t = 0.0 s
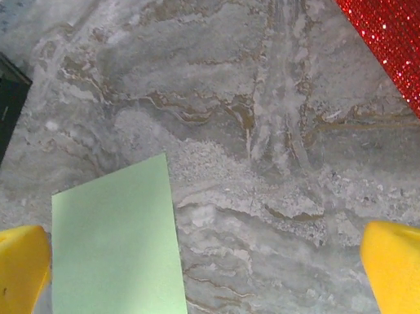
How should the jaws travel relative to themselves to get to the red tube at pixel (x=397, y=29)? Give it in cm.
Right: 9.6 centimeters, up: 4.5 centimeters, forward: 9.1 centimeters.
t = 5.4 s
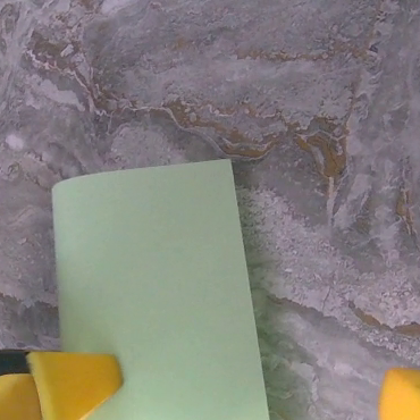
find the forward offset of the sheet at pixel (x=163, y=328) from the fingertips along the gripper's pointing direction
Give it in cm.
Around 9.3 centimeters.
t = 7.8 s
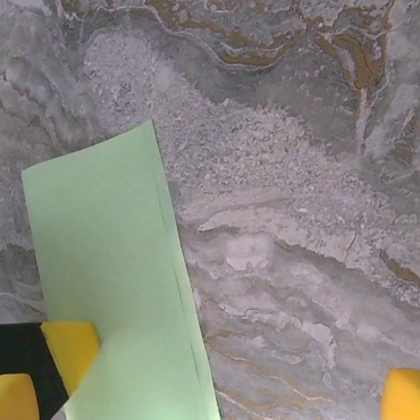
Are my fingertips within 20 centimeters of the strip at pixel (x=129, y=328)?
Yes.
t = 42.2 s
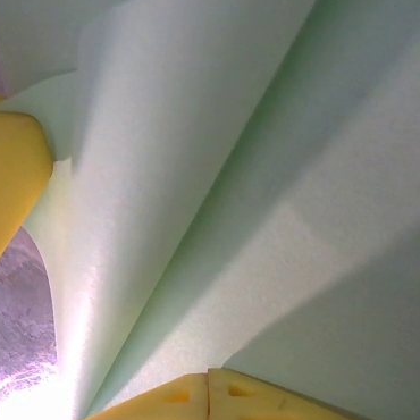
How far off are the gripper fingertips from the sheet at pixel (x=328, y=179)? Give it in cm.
Around 5.4 centimeters.
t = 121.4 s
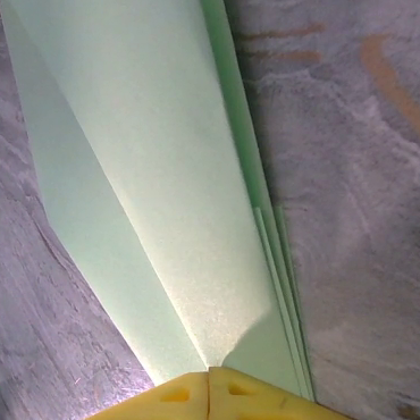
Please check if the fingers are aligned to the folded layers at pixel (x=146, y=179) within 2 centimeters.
No.
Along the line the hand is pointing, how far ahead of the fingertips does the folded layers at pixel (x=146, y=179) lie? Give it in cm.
Around 1.6 centimeters.
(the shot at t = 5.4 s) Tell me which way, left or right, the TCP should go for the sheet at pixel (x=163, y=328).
Left.
